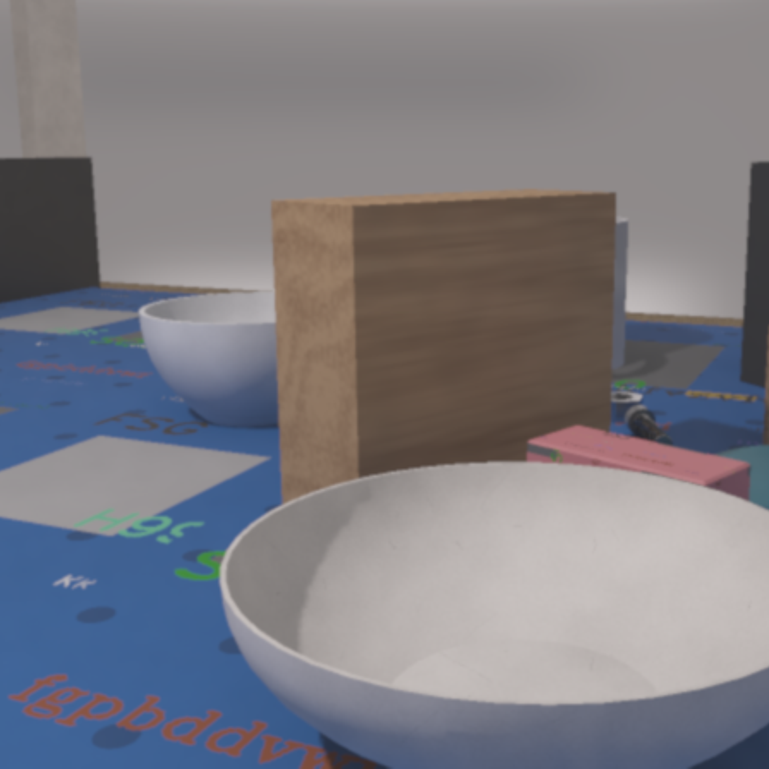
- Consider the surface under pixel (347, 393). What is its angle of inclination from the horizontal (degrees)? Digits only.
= 90
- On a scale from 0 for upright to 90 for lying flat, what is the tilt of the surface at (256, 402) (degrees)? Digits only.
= 38
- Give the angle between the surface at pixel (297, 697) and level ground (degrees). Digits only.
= 67
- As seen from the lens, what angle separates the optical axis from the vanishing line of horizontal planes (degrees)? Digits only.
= 13
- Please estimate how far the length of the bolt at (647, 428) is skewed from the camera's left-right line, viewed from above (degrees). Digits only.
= 89
